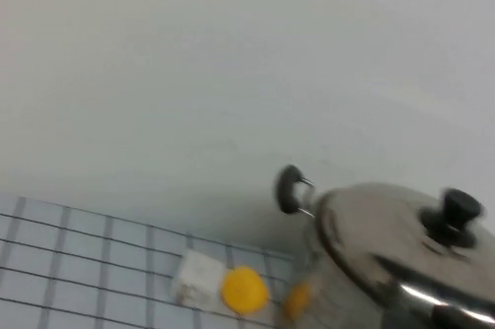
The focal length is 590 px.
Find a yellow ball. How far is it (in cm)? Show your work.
Position in the image: (244, 290)
Opposite edges: (233, 269), (253, 310)
Span in the image = sqrt((253 - 233)**2 + (310 - 269)**2) = 46 px
Real span ~ 5.0 cm
Distance = focal length * real span / span in the image = 590 * 5.0 / 46 = 64.1 cm
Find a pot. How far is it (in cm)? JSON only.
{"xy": [382, 245], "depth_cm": 55.5}
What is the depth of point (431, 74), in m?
0.68
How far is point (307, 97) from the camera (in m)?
0.69
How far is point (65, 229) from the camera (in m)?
0.70
